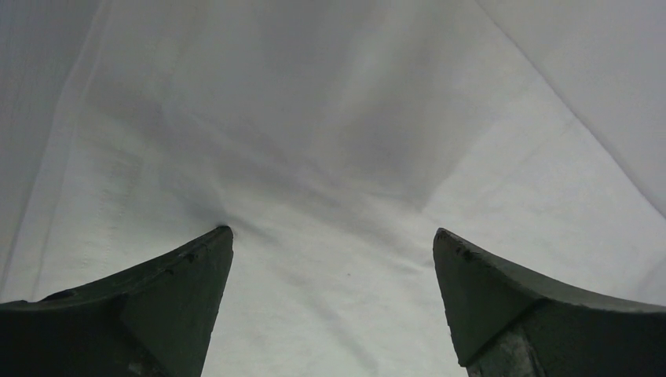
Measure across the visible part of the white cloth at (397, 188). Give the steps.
True size ~ 30.6 cm
Endpoints: (33, 188), (635, 188)
Apparent size = 635 - 33 = 602 px
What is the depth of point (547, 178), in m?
0.182
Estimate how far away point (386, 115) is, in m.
0.143
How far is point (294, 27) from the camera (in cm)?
11.7
